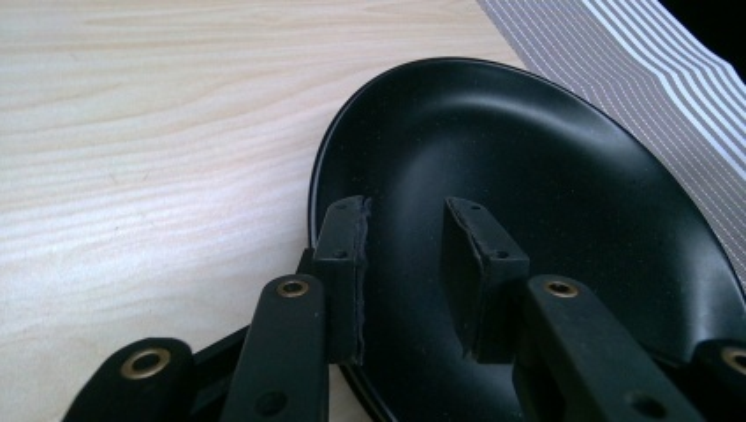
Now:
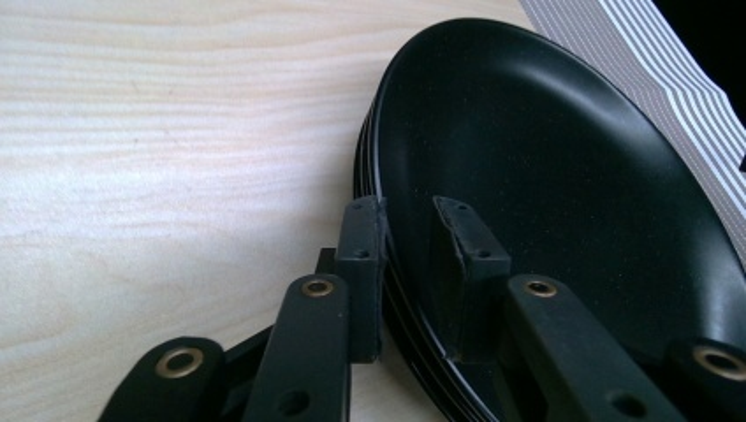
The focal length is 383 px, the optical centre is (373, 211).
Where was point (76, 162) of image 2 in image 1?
[65, 257]
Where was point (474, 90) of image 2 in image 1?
[430, 126]
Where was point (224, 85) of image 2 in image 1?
[194, 161]
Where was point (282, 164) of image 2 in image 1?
[252, 227]
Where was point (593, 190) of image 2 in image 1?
[569, 204]
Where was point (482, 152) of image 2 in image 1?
[446, 184]
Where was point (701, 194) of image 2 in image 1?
[681, 194]
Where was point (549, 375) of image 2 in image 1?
on the gripper
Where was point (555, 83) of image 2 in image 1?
[515, 104]
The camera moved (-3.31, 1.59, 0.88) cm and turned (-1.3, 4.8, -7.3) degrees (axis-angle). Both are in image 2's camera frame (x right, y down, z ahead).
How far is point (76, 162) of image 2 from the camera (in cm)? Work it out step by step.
In image 1: (65, 257)
Lens distortion: small
Corrected for the turn = (65, 257) rotated by (1.3, -4.8, 7.3) degrees = (6, 207)
Shift in x = 6 - 76 = -70 px
Pixels from centre = 6 - 373 = -367 px
Depth = (focal length * move right - pixels from centre * move ahead) / shift = (383 * (-3.31) - (-367) * 0.88) / (-70) = (-1267.73 - (-322.96)) / (-70) = -944.77 / (-70) = 13.5 cm
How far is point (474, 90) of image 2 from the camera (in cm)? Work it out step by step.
In image 1: (430, 126)
Lens distortion: small
Corrected for the turn = (430, 126) rotated by (1.3, -4.8, 7.3) degrees = (409, 124)
Shift in x = 409 - 474 = -65 px
Pixels from centre = 409 - 373 = 36 px
Depth = (focal length * move right - pixels from centre * move ahead) / shift = (383 * (-3.31) - 36 * 0.88) / (-65) = (-1267.73 - 31.68) / (-65) = -1299.41 / (-65) = 20.0 cm
